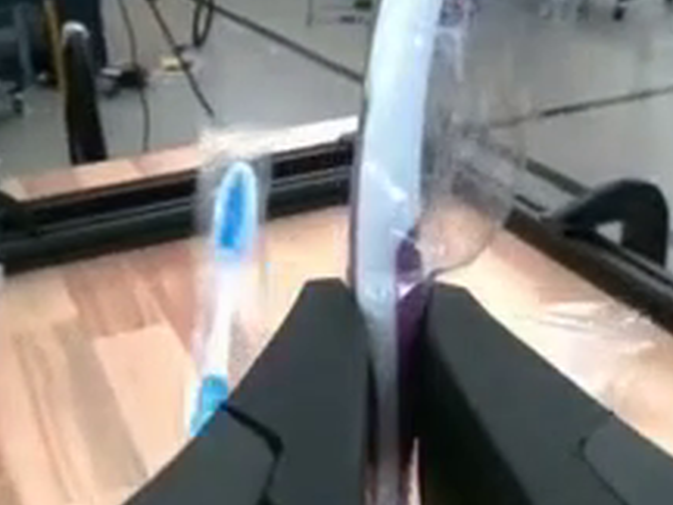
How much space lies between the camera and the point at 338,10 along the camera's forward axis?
5266 millimetres

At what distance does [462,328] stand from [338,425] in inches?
0.94

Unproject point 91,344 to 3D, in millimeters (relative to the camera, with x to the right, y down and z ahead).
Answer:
(-132, 48, 540)

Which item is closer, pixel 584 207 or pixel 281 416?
pixel 281 416

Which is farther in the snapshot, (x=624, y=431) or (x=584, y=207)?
(x=584, y=207)

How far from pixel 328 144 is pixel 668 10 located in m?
4.810

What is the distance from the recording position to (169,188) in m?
0.704

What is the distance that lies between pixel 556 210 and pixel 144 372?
26.1 cm

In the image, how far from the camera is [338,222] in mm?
677

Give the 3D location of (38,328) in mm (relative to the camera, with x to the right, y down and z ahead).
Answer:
(-165, 42, 556)

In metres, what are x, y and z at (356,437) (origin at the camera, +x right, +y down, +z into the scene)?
(0.001, 0.013, 0.072)

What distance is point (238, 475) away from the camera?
6.6 centimetres

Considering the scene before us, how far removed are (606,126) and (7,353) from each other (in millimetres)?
3341

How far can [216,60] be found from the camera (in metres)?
4.466

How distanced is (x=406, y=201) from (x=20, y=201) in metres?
0.634

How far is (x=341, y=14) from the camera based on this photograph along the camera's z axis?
5.203 metres

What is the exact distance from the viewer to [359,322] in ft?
0.313

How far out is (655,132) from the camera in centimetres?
353.5

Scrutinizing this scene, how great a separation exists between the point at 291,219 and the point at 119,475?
281 mm

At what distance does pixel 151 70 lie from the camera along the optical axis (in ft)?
13.808
